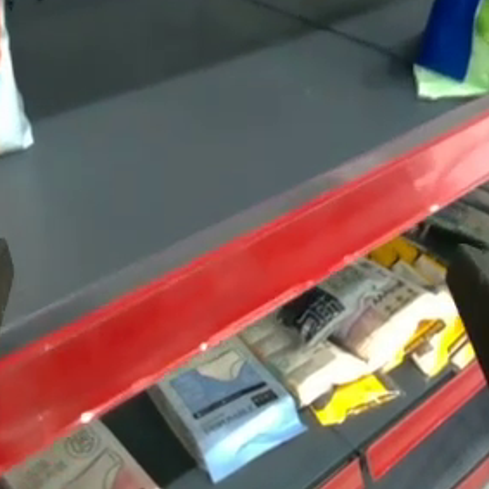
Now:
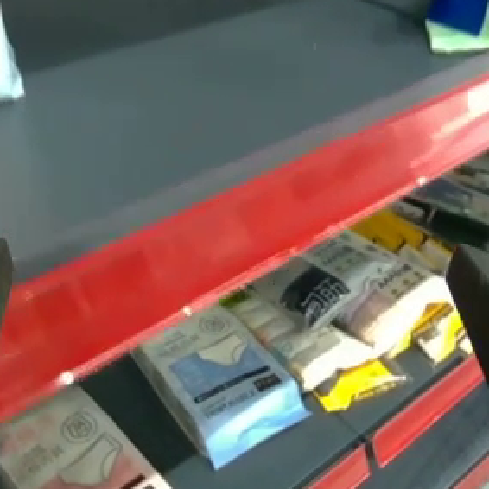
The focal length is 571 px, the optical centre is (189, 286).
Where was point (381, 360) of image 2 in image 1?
[375, 375]
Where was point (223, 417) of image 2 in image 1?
[222, 432]
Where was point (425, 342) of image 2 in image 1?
[419, 357]
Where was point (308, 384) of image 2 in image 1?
[304, 399]
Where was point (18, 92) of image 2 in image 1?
[28, 142]
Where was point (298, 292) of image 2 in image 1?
[294, 310]
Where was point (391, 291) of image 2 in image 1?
[385, 307]
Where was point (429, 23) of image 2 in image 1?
[417, 68]
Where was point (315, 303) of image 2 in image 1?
[311, 320]
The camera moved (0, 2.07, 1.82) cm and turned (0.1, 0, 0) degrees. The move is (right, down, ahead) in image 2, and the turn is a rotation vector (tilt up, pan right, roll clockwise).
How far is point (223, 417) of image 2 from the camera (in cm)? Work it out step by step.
Same point in image 1: (222, 432)
Lens distortion: small
Corrected for the turn = (222, 432) rotated by (-0.1, 0, 0) degrees = (222, 433)
Parallax in y = 433 - 417 = 16 px
Pixels from centre = 433 - 286 = 147 px
Depth = (focal length * move down - pixels from centre * move ahead) / parallax = (571 * 2.07 - 147 * 1.82) / 16 = (1181.97 - 267.54) / 16 = 914.43 / 16 = 57.2 cm
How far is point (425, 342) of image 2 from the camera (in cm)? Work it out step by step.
Same point in image 1: (419, 357)
Lens distortion: small
Corrected for the turn = (419, 357) rotated by (-0.1, 0, 0) degrees = (419, 358)
Parallax in y = 358 - 342 = 16 px
Pixels from centre = 358 - 286 = 72 px
Depth = (focal length * move down - pixels from centre * move ahead) / parallax = (571 * 2.07 - 72 * 1.82) / 16 = (1181.97 - 131.04) / 16 = 1050.93 / 16 = 65.7 cm
